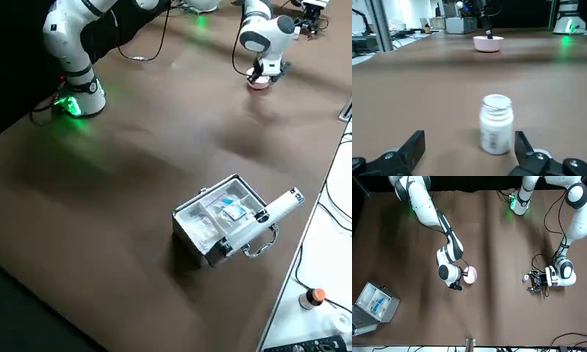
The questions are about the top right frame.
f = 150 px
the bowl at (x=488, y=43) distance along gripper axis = 16.6 in
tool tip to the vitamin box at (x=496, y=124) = 1.2 in
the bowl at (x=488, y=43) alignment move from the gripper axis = right: 1.4 in, up: 5.6 in
